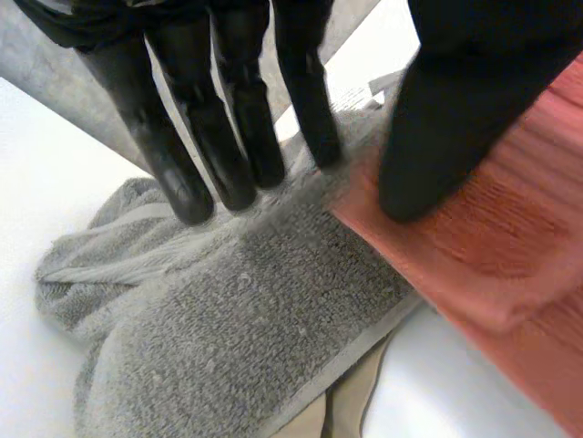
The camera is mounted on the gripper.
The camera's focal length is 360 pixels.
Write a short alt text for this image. Black robot hand above grey and red fabrics
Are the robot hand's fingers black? Yes, they are black.
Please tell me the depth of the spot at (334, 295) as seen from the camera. Roughly 16.5 cm from the viewpoint.
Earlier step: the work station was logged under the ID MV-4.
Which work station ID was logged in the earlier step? The work station ID logged was MV-4.
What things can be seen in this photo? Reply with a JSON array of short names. ["black robot hand", "grey cloth", "red cloth", "beige strip", "white surface"]
